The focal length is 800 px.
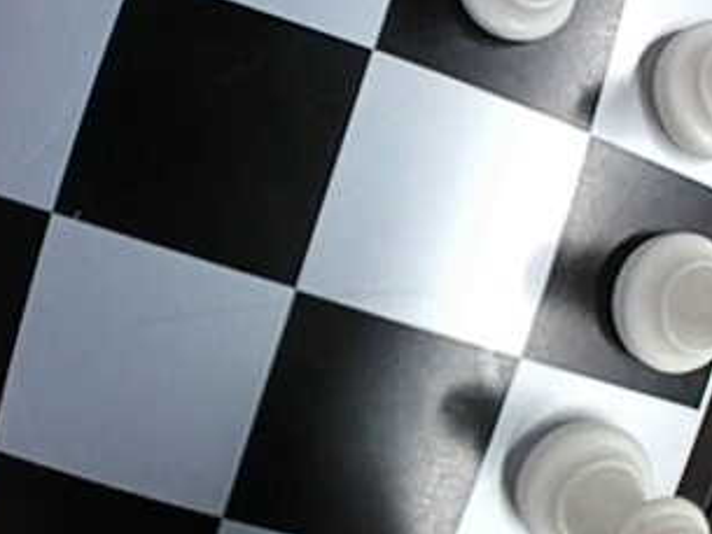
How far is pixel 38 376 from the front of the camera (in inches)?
3.71

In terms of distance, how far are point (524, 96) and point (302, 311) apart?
40 millimetres

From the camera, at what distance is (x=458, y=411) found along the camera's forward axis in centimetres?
10.5

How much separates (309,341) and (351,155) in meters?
0.02

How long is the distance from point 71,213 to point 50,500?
0.04 meters

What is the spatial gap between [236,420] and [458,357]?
30 mm

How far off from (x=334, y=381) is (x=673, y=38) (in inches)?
2.66

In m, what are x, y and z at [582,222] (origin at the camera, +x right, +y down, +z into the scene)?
(0.031, -0.006, 0.105)

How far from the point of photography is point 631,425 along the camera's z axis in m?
0.11

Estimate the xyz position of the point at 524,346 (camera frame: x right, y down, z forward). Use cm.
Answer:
(2.2, 1.1, 10.5)

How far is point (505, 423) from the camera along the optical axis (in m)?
0.11

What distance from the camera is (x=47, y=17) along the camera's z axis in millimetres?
90

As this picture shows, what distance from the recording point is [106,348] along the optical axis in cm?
9.5

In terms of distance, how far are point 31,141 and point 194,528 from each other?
0.176 ft

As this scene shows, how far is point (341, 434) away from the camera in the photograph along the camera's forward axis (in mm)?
102

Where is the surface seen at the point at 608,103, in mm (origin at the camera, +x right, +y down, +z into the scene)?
(35, -22, 105)

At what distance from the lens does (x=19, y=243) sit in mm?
92

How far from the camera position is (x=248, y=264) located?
98 millimetres
